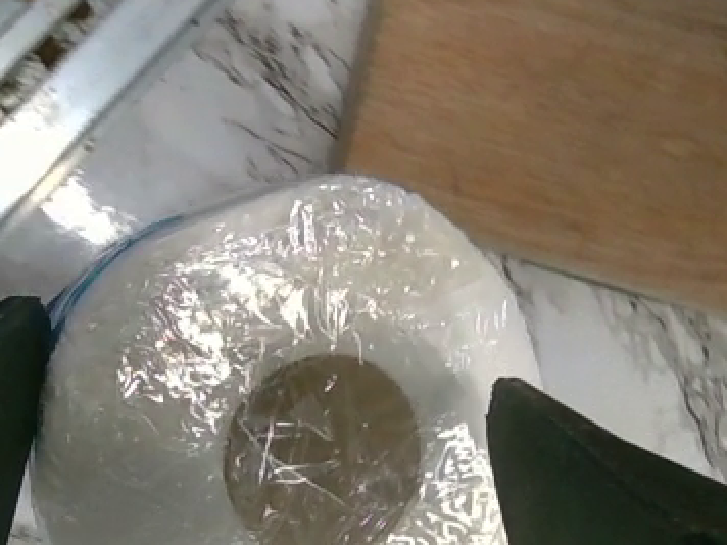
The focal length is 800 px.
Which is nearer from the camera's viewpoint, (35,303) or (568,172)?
(35,303)

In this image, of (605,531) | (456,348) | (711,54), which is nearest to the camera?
(605,531)

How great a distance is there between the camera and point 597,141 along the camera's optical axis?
293 millimetres

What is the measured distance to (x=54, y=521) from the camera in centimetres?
13.4

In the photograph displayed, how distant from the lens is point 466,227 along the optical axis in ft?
0.895

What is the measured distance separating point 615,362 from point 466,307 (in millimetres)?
175

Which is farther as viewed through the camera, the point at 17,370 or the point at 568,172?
the point at 568,172

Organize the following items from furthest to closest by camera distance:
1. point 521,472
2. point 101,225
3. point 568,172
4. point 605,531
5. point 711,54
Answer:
1. point 711,54
2. point 568,172
3. point 101,225
4. point 521,472
5. point 605,531

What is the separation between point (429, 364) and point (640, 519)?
0.068m

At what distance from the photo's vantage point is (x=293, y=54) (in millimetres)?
264

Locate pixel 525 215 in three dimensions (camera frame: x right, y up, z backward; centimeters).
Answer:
(5.5, 1.9, -28.2)

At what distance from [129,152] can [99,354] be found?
4.85 inches

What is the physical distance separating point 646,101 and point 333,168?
0.121 metres

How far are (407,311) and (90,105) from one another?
0.150 metres

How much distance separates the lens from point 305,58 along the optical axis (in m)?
0.266

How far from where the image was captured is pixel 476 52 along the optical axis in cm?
27.4

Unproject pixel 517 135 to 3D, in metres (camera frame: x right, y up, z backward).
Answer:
(0.052, 0.047, -0.280)

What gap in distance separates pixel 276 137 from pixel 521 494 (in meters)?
0.164

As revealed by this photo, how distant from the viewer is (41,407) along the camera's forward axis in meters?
0.136

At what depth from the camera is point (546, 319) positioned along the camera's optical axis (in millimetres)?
301

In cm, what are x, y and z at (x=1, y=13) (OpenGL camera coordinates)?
(-11.8, 8.5, -25.3)

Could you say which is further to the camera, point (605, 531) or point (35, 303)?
point (35, 303)

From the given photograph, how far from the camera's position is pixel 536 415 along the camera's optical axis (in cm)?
12.5
